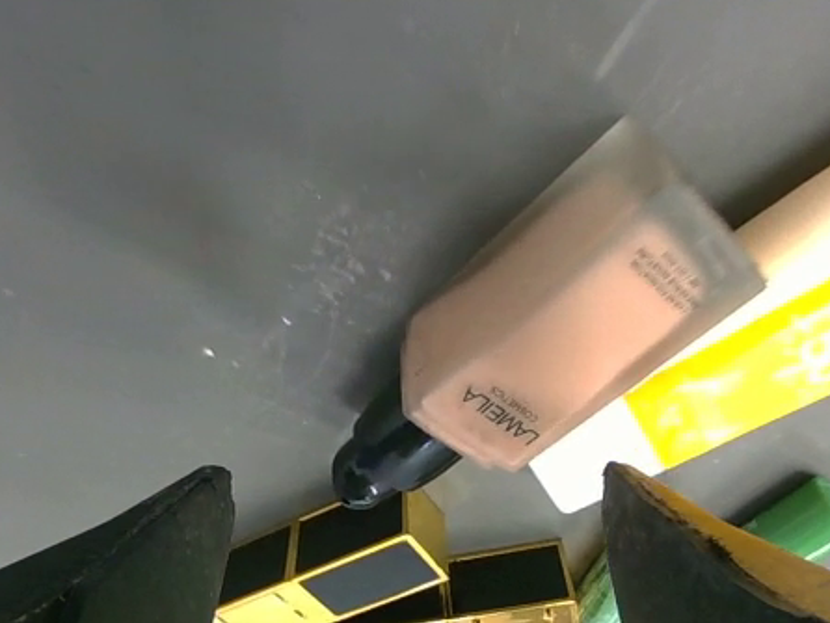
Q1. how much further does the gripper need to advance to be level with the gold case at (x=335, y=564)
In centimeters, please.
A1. 0.7 cm

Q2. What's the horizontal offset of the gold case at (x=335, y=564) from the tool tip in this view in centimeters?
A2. left 2.0 cm

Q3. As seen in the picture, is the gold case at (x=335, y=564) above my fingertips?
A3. no

